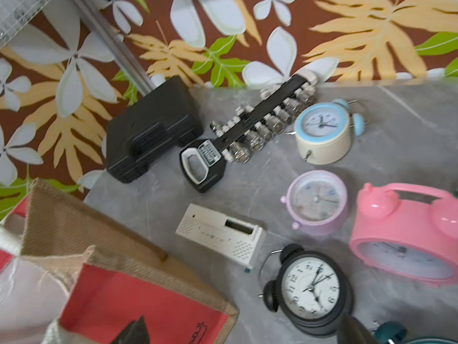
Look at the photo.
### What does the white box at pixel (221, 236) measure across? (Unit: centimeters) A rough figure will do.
6

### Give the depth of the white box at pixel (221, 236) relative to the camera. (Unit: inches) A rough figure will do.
16

